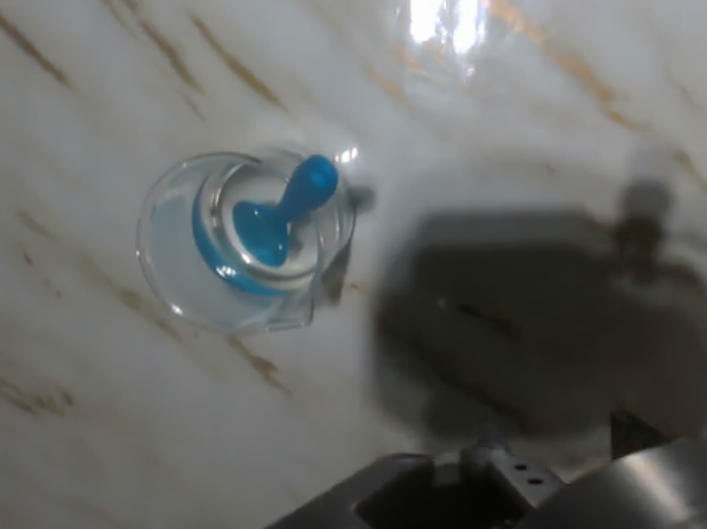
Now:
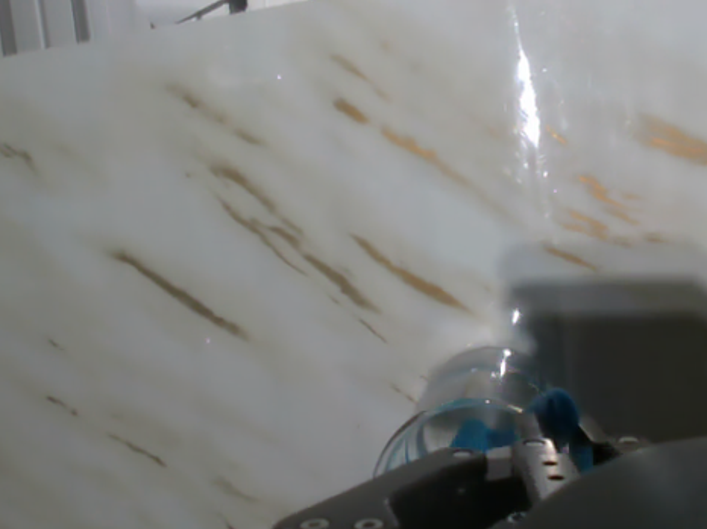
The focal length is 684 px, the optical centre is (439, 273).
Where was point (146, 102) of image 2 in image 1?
out of view
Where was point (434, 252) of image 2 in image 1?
[265, 48]
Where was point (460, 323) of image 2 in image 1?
[276, 121]
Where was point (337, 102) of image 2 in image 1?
out of view
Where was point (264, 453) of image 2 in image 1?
[71, 201]
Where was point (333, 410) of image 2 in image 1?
[143, 174]
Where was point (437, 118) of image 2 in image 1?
out of view
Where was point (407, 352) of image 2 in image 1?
[222, 136]
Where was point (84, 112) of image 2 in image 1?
out of view
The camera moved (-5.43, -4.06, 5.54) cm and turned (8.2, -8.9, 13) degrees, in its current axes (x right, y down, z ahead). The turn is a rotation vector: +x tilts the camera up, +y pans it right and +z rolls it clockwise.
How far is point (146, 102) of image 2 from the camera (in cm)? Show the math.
Same point in image 1: out of view, so can't triangulate
Depth ≈ 37.4 cm
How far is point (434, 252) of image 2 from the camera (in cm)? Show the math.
Same point in image 1: (265, 48)
Lens distortion: small
Corrected for the turn = (265, 48) rotated by (-8.2, 8.9, -13) degrees = (345, 187)
Parallax in x = 345 - 434 = -89 px
Pixels from centre = 345 - 439 = -94 px
Depth = (focal length · move right - pixels from centre · move ahead) / parallax = (684 · (-5.43) - (-94) · 5.54) / (-89) = (-3714.12 - (-520.76)) / (-89) = -3193.36 / (-89) = 35.9 cm
